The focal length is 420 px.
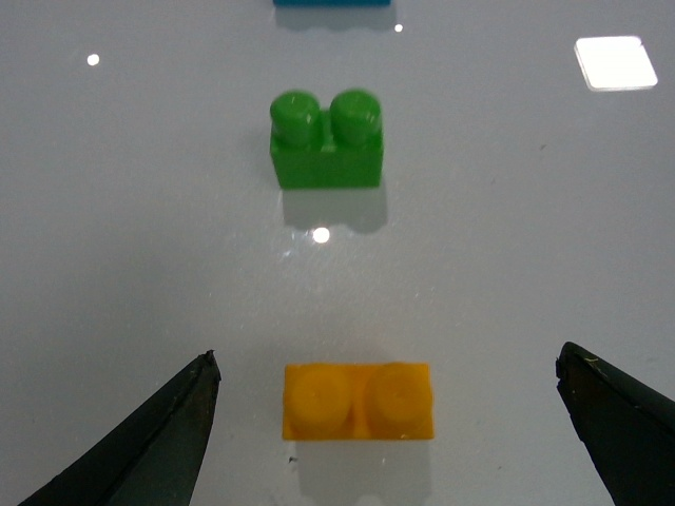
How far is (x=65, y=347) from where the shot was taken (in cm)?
23.6

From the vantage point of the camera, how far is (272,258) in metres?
0.255

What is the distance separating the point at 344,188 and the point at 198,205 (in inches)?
3.73

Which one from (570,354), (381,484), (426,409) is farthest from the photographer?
(381,484)

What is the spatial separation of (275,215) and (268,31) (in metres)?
0.173

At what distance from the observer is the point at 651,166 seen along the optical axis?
0.277 m

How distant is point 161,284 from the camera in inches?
9.86

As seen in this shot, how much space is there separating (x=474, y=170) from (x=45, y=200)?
0.285m

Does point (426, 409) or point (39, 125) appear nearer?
point (426, 409)

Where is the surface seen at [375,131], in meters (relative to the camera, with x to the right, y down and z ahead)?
(0.021, -0.070, 0.232)

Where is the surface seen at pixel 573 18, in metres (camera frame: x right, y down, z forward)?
(0.193, -0.196, 0.340)

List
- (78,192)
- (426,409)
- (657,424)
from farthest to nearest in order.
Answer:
(78,192) > (426,409) > (657,424)

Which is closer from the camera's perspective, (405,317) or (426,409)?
(426,409)

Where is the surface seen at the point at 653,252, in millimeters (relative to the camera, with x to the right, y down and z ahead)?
(191, -4, 252)

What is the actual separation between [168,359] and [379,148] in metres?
0.166

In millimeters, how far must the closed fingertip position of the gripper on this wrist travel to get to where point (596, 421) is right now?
49

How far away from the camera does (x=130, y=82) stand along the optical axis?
12.55 inches

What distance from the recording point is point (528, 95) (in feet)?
1.004

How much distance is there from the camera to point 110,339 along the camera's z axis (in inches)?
9.34

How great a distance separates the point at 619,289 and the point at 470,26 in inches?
9.18

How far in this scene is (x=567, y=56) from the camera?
32.2cm

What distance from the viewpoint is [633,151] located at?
11.15 inches

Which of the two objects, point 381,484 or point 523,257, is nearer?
point 381,484

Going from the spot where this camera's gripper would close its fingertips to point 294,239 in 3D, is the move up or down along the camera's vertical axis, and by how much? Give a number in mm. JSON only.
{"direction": "up", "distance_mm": 33}

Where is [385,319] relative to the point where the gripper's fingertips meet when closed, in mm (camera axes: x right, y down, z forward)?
(18, 13, 136)

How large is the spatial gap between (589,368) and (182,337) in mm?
205

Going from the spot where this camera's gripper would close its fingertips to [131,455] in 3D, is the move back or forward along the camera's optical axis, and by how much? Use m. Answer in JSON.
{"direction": "back", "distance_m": 0.034}
